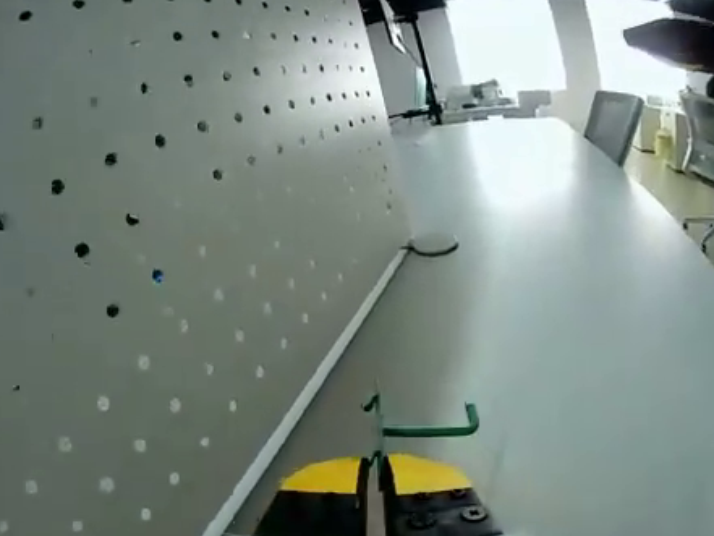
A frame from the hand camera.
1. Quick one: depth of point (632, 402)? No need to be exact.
Depth: 14 cm.
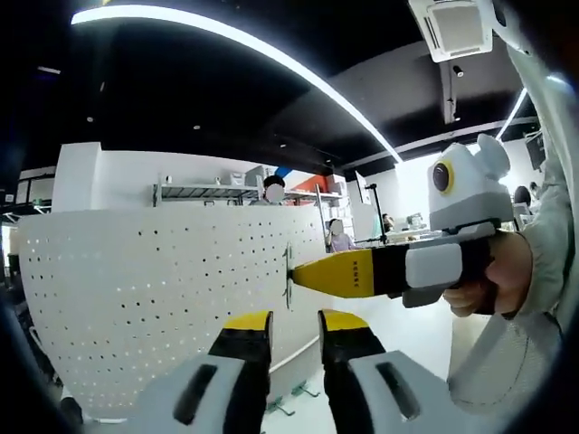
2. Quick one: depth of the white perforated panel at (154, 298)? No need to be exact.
Depth: 21 cm.
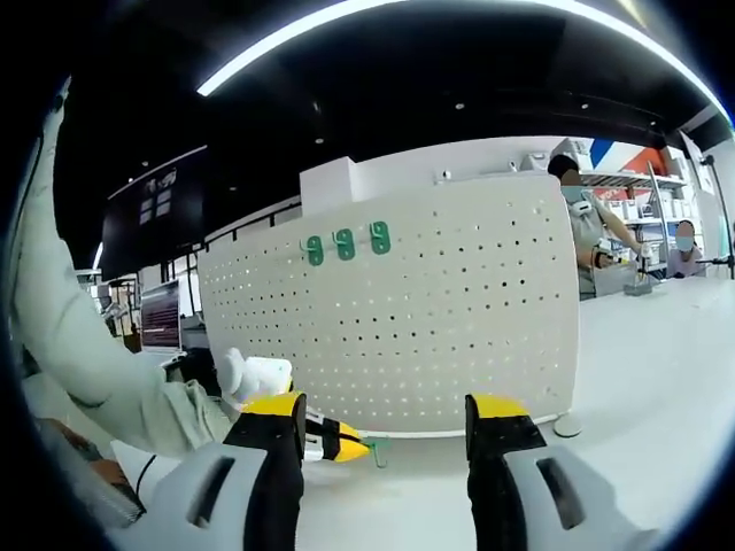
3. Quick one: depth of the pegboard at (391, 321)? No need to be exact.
Depth: 33 cm.
